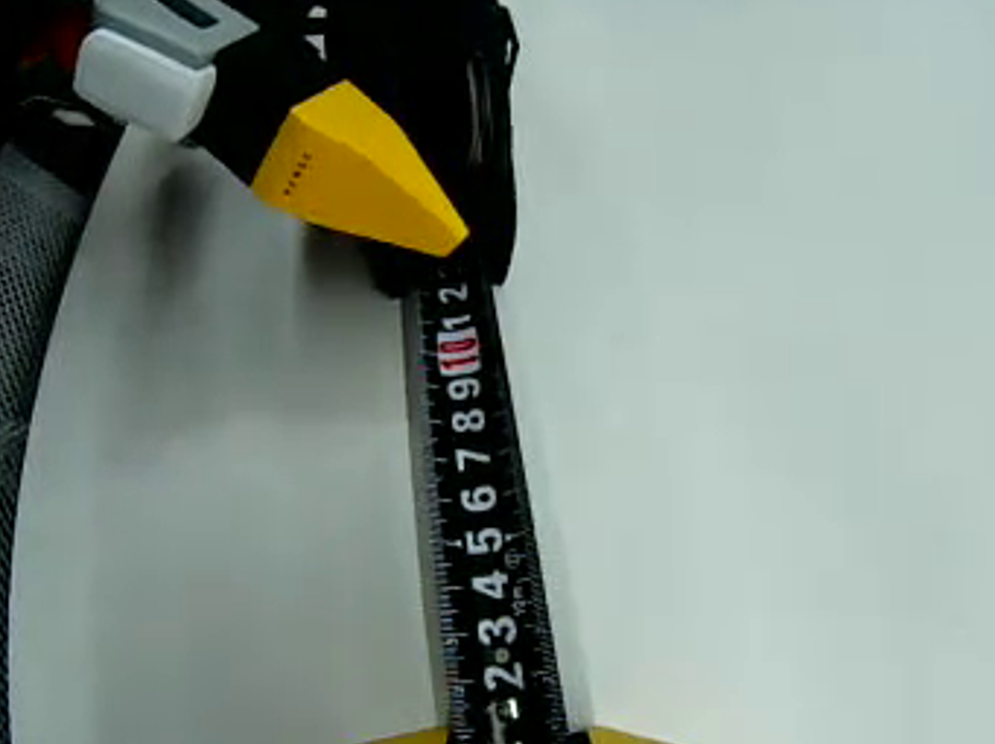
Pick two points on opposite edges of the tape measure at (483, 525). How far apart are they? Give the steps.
True span ~ 2.2 cm
Opposite edges: (424, 533), (531, 520)
Span in the image = sqrt((531 - 424)**2 + (533 - 520)**2) = 108 px
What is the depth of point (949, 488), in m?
0.15
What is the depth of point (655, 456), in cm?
15.5
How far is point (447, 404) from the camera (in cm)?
13.6
